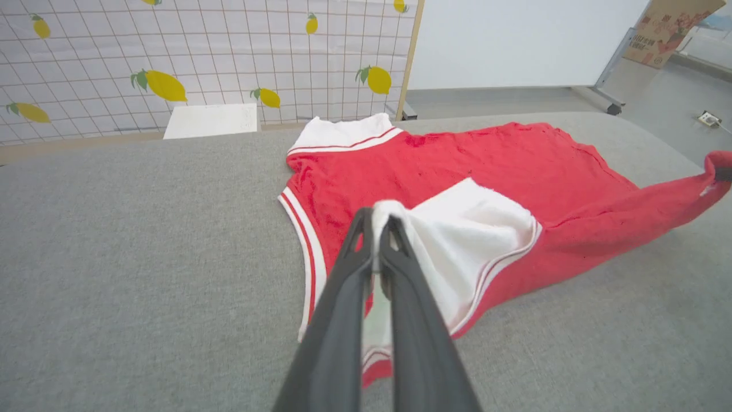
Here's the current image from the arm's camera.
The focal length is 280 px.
Query: What's the camera depth reading for the spot at pixel (91, 19)? Answer in centimetres.
Result: Roughly 56.6 centimeters from the viewpoint.
Query: Give me the depth of the spot at pixel (136, 229). Answer in centimetres.
Result: It's roughly 24.1 centimeters from the lens.
Query: Compare the spot at pixel (111, 214) with the spot at pixel (62, 296): which one is closer to the camera?
Result: Should be the spot at pixel (62, 296).
